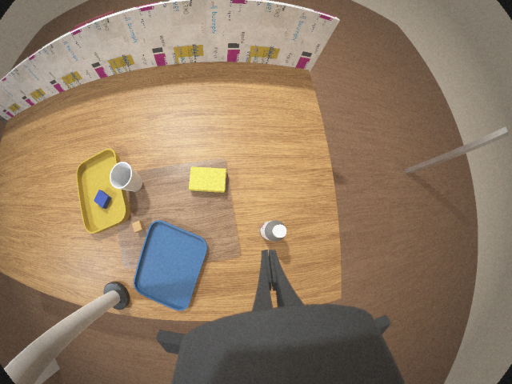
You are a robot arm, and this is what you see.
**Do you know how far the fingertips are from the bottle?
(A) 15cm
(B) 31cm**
(B) 31cm

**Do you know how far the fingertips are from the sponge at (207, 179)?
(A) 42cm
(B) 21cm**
(A) 42cm

